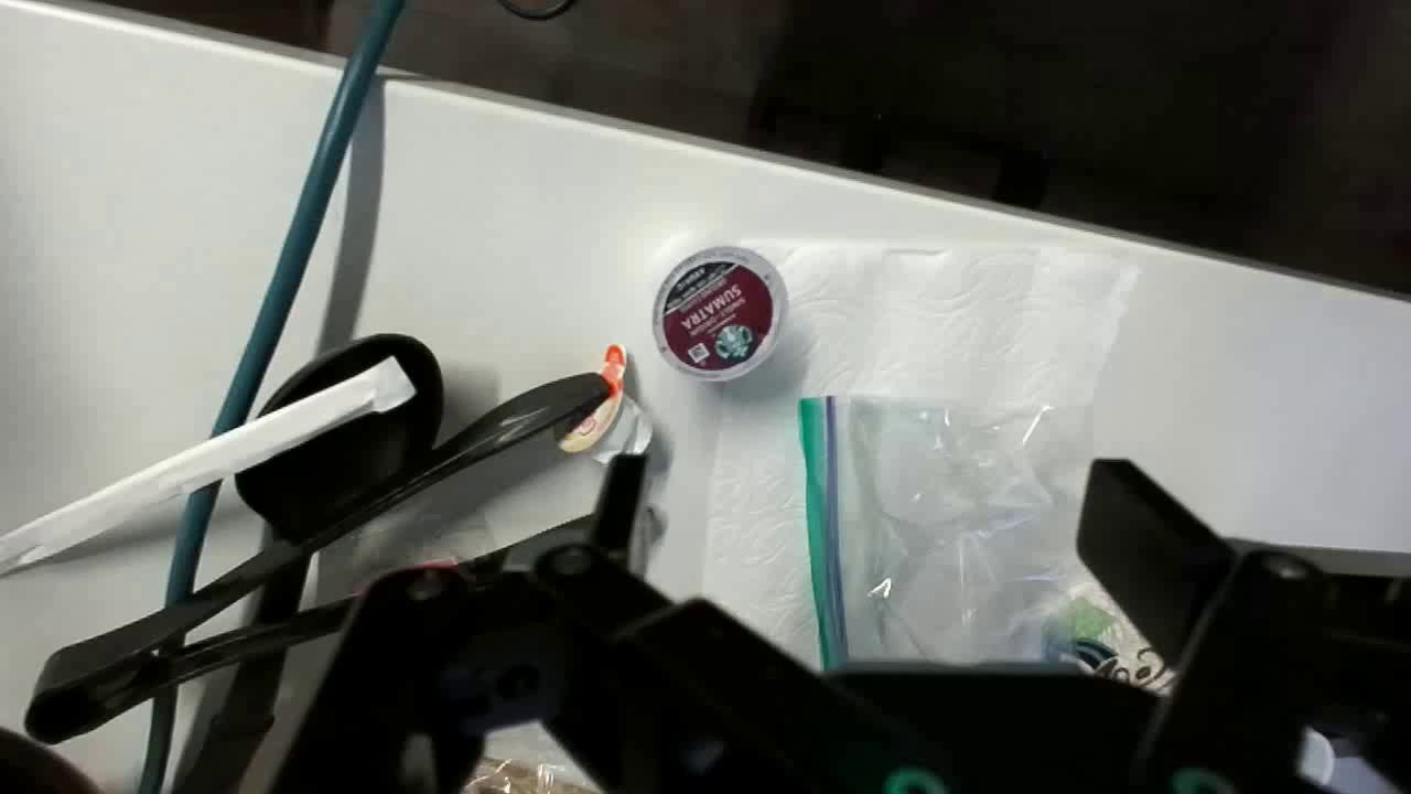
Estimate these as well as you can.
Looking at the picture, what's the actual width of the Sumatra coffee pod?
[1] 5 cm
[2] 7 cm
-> [1] 5 cm
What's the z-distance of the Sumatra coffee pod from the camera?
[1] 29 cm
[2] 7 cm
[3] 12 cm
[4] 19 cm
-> [1] 29 cm
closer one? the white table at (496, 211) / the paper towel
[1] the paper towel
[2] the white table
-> [2] the white table
